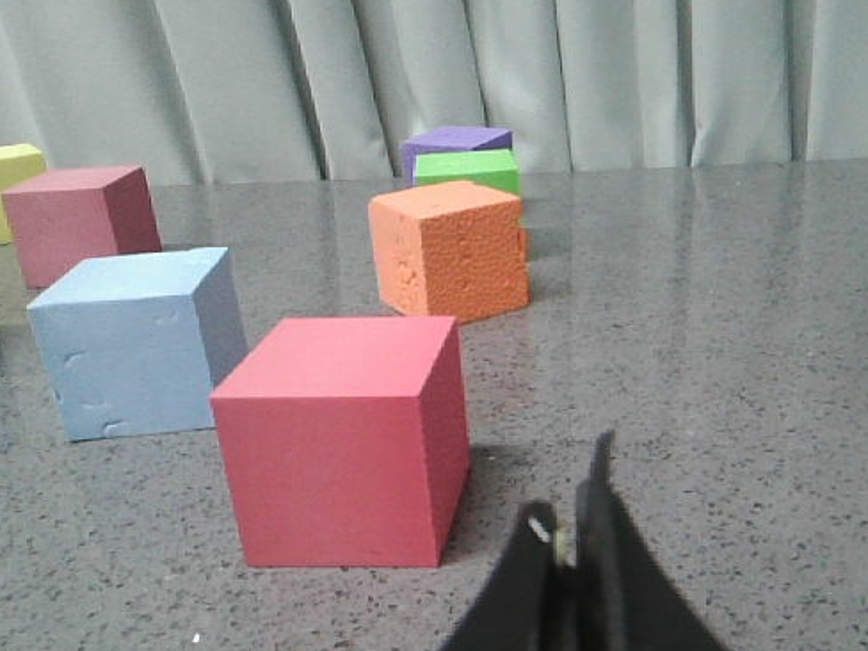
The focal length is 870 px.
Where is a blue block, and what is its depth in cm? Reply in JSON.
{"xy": [139, 338], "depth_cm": 34.7}
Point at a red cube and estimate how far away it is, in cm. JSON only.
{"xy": [344, 438], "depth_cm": 25.4}
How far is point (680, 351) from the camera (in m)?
0.408
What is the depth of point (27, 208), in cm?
52.1
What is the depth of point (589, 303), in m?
0.473
